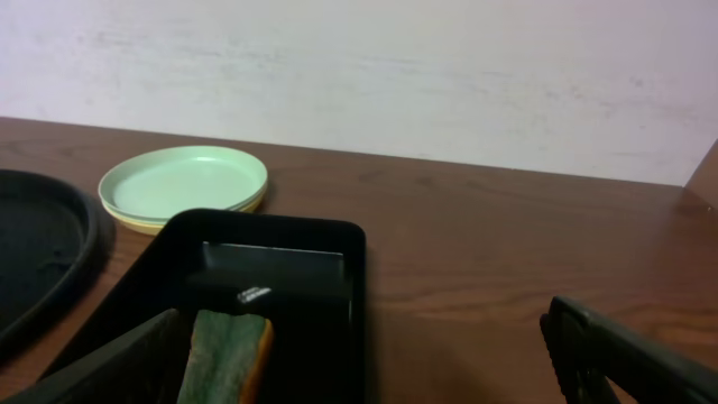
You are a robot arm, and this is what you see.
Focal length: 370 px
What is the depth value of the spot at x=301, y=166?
55 cm

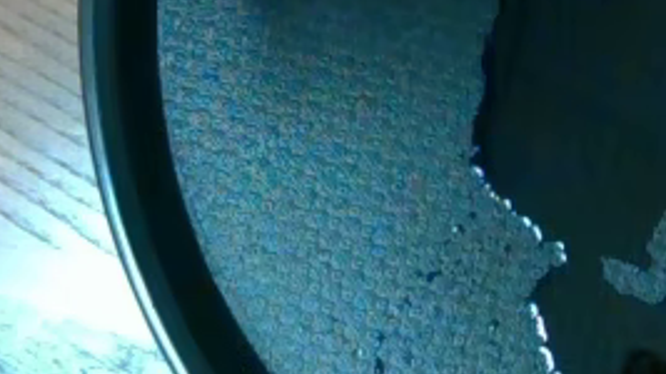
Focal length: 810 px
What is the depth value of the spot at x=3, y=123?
22 cm

